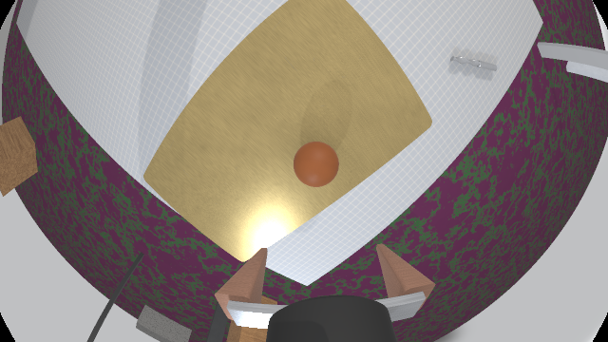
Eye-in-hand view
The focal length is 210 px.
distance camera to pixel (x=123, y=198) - 106.5 cm
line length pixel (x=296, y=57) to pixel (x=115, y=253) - 238.5 cm
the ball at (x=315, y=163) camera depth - 23.0 cm
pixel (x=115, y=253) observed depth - 135.8 cm
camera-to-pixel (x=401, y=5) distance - 19.2 cm
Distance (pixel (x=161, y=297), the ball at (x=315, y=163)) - 254.5 cm
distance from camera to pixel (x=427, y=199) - 105.5 cm
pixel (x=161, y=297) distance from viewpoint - 163.2 cm
